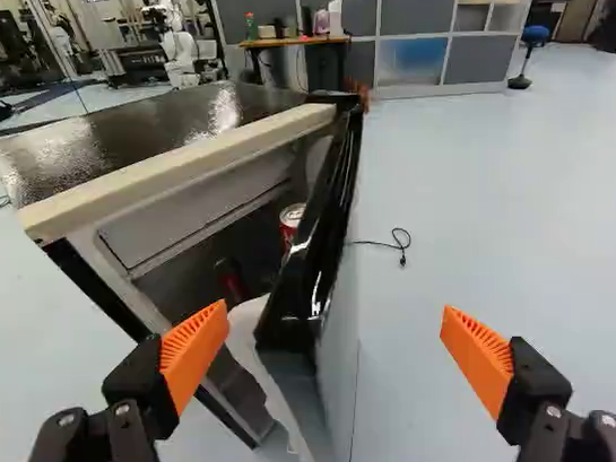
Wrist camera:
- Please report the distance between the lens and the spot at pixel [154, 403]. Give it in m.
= 0.113
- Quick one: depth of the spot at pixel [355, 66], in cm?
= 329.1
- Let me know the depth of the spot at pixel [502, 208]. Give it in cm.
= 151.6
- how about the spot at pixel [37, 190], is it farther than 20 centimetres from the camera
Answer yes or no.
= Yes.
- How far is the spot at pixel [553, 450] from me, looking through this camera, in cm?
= 7.6
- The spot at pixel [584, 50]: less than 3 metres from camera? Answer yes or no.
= No.
